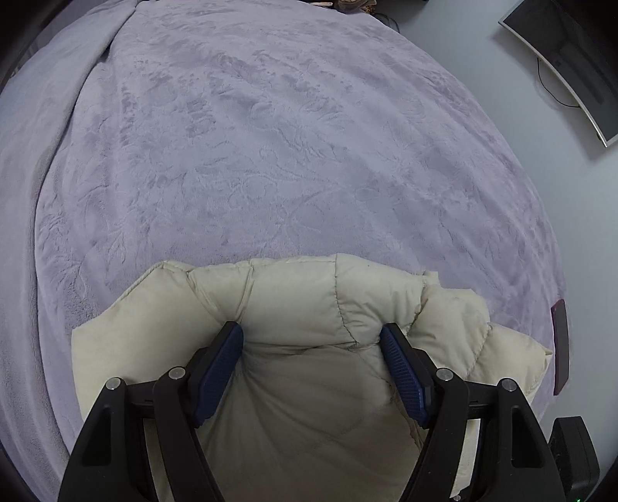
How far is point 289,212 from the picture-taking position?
13.4cm

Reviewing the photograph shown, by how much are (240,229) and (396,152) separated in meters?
0.147

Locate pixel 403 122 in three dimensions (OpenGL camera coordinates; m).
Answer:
(0.095, 0.144, -0.202)

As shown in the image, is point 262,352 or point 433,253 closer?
point 262,352

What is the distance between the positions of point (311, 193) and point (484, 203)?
0.210m

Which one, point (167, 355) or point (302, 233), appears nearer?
point (167, 355)

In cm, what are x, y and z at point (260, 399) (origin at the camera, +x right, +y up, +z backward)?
(-2.7, -7.3, -10.9)

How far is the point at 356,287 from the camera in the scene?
11.5 cm

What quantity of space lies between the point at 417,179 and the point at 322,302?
0.454 feet

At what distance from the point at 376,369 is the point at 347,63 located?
0.297 metres

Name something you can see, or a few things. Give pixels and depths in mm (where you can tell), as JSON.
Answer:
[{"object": "lavender plush blanket", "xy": [270, 147], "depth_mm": 144}, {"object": "monitor", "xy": [572, 66]}, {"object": "cream quilted puffer jacket", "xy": [301, 371], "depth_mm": 112}]

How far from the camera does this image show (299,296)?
0.116 m

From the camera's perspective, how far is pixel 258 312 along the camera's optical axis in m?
0.115

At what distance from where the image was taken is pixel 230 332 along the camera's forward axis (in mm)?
103

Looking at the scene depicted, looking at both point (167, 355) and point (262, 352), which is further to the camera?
point (262, 352)

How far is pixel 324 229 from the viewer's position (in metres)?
0.139

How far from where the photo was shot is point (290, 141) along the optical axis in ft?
0.490

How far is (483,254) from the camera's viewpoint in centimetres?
18.2
